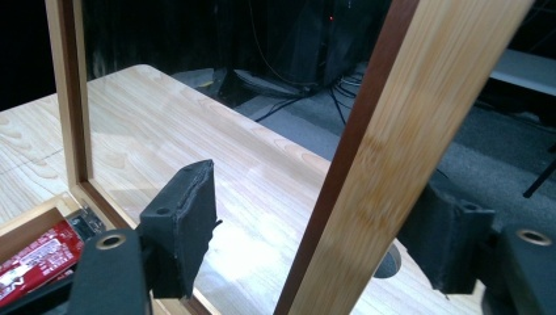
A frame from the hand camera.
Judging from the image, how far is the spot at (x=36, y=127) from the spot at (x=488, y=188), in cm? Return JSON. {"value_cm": 149.8}
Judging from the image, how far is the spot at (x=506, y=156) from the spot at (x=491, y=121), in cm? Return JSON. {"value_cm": 30.5}
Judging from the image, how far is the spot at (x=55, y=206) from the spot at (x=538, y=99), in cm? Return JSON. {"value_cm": 214.1}
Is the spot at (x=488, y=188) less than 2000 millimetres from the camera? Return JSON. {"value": true}
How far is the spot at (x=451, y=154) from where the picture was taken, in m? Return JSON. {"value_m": 1.371}
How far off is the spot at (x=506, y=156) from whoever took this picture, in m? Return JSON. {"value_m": 1.365}
